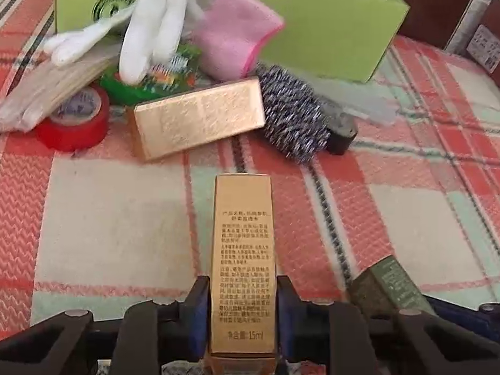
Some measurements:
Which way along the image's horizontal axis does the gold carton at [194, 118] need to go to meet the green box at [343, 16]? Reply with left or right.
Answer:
right
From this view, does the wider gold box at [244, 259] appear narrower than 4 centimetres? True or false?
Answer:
true
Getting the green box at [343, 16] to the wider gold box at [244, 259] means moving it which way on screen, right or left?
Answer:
left
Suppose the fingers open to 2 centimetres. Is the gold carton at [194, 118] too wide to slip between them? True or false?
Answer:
true
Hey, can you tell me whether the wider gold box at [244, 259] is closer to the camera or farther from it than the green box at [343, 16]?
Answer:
closer
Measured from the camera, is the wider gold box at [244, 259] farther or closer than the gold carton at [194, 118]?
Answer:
closer
